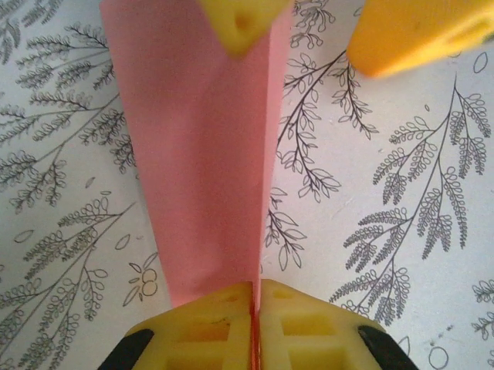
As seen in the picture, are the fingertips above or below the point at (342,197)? below
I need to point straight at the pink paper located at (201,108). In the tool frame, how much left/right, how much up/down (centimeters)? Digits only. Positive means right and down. (-2.1, -4.8)
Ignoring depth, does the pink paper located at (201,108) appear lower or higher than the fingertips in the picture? higher
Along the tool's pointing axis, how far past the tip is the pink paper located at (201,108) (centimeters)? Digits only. 4.9
